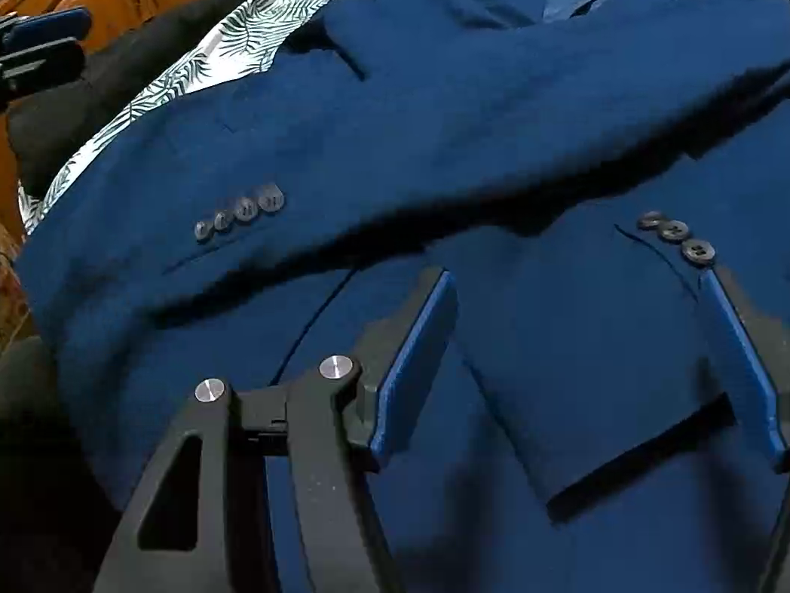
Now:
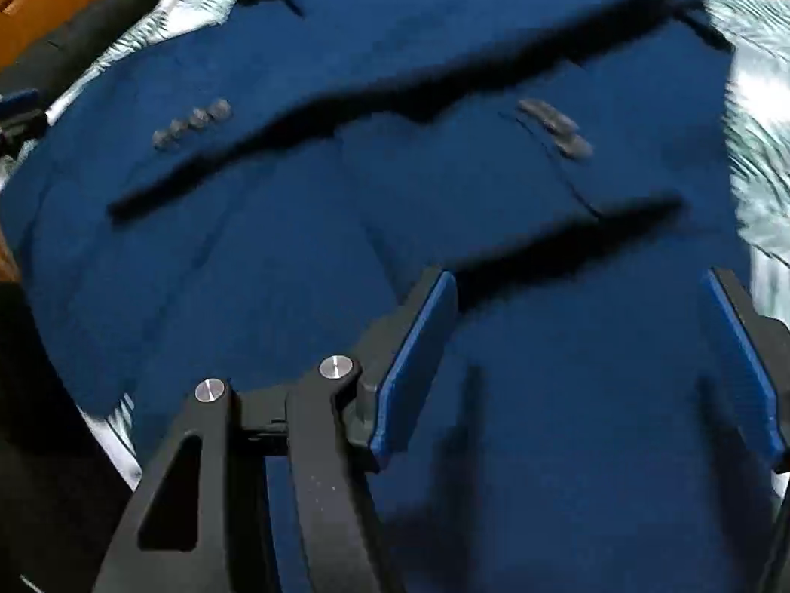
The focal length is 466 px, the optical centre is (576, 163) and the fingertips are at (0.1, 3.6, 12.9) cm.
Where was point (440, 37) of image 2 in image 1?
[523, 112]
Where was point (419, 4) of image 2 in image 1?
[496, 69]
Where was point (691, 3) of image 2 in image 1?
out of view
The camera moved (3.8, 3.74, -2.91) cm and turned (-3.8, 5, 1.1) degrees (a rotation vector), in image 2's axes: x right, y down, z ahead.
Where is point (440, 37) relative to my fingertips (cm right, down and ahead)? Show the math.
Match in image 1: (523, 112)
Lens distortion: too large to triangulate
Depth ≈ 25.7 cm
Right of the camera ≈ -7.9 cm
Down from the camera ≈ -7.4 cm
From the fingertips = (right, down, depth) - fingertips = (-7.9, -7.4, 25.7) - (0.1, 3.6, 12.9) = (-8.0, -11.0, 12.8) cm
If I closed now, would that point be between the fingertips? no
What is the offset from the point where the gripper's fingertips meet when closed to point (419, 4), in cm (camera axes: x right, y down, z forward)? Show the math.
Match in image 1: (496, 69)
Lens distortion: too large to triangulate
Depth ≈ 29.4 cm
Right of the camera ≈ -10.8 cm
Down from the camera ≈ -10.9 cm
From the fingertips = (right, down, depth) - fingertips = (-10.8, -10.9, 29.4) - (0.1, 3.6, 12.9) = (-10.9, -14.5, 16.5) cm
If I closed now, would that point be between the fingertips? no
